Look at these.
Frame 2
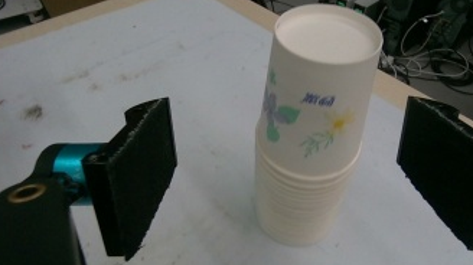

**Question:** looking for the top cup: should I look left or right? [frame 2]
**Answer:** right

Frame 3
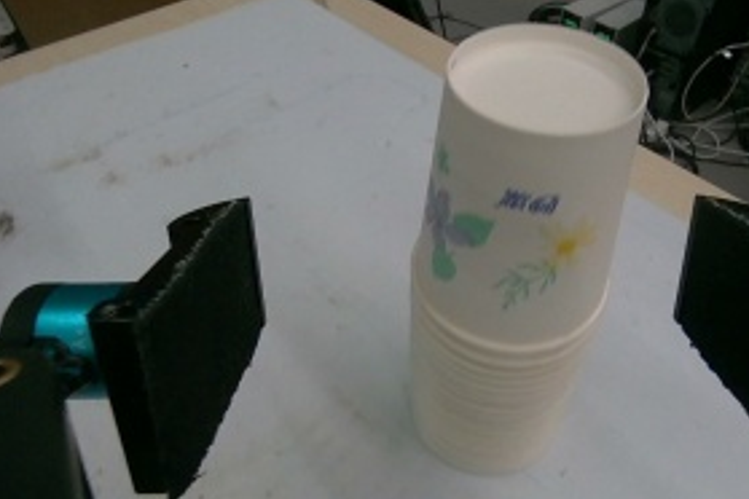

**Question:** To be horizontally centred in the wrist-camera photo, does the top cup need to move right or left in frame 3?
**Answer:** left

